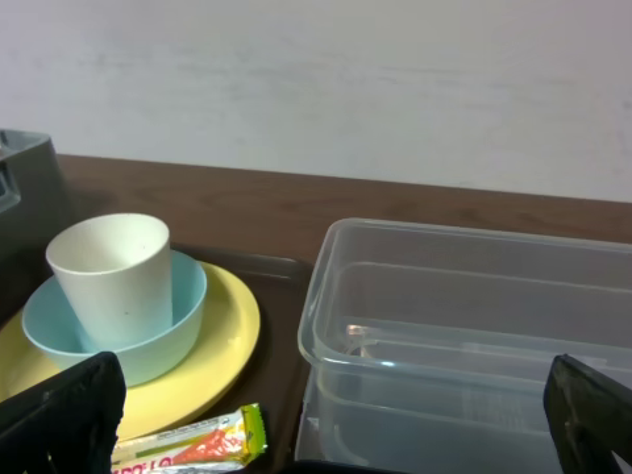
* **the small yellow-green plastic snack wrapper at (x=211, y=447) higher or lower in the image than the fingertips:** lower
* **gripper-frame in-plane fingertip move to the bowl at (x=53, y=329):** left: 0.188 m, down: 0.106 m
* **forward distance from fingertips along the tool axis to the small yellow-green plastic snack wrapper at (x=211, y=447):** 0.096 m
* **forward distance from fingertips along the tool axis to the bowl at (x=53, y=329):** 0.161 m
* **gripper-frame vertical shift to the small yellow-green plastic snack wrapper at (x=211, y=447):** down: 0.137 m
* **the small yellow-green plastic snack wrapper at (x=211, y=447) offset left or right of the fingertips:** left: 0.067 m
